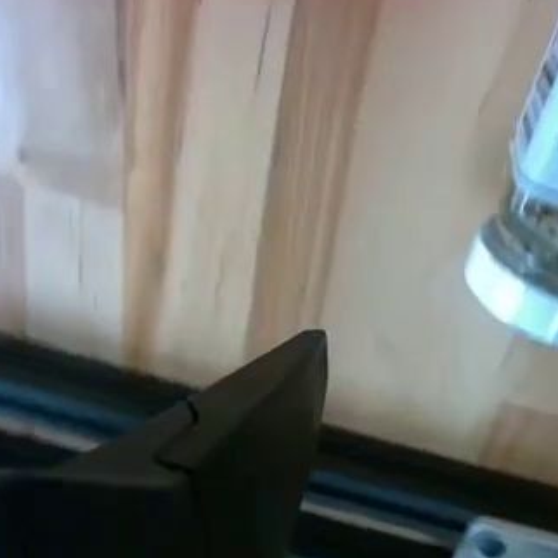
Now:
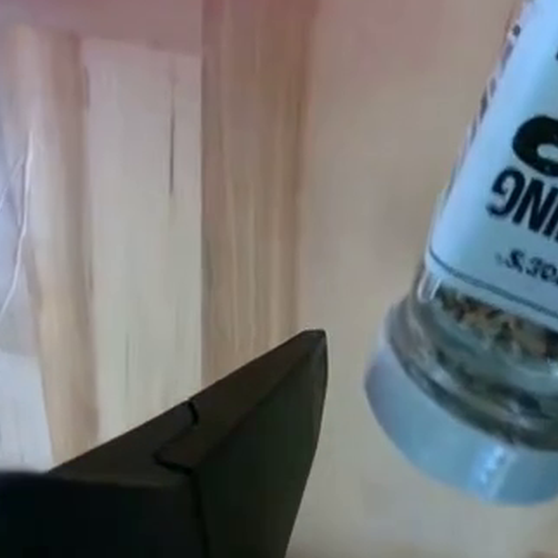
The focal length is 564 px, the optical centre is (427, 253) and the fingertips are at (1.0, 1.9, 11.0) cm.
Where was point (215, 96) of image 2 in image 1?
[305, 2]
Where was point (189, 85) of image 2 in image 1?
out of view
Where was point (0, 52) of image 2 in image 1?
out of view
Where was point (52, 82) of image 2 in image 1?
out of view
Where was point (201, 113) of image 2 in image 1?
[292, 15]
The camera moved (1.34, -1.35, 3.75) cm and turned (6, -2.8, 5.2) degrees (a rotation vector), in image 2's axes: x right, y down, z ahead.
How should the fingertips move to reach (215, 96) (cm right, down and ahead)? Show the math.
Match in image 1: (305, 2)
Lens distortion: small
Without the rotation = (305, 2) rotated by (-6, 2.8, -5.2) degrees = (319, 82)
Disparity in x = 319 − 215 = 104 px
Pixels from centre = 319 − 427 = -108 px
Depth = (focal length × move right − pixels from centre × move ahead) / disparity = (564 × 1.34 − (-108) × 3.75) / 104 = (755.76 − (-405)) / 104 = 1160.76 / 104 = 11.2 cm
Right of the camera = (x − centre x) × depth / focal length = (215 − 427) × 11.2 / 564 = -4.2 cm
Down from the camera = (y − centre y) × depth / focal length = (96 − 253) × 11.2 / 564 = -3.1 cm
Offset = (right, down, depth) − fingertips = (-4.2, -3.1, 11.2) − (1.0, 1.9, 11.0) = (-5.2, -5.0, 0.2) cm
If I closed now, would that point be between the fingertips? no
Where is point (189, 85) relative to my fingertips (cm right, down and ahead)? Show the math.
Match in image 1: out of view, so can't triangulate
Estimated depth ≈ 11.2 cm
Right of the camera = (x − centre x) × depth / focal length = (189 − 427) × 11.2 / 564 = -4.7 cm
Down from the camera = (y − centre y) × depth / focal length = (85 − 253) × 11.2 / 564 = -3.3 cm
Offset = (right, down, depth) − fingertips = (-4.7, -3.3, 11.2) − (1.0, 1.9, 11.0) = (-5.7, -5.2, 0.2) cm
If I closed now, would that point be between the fingertips? no
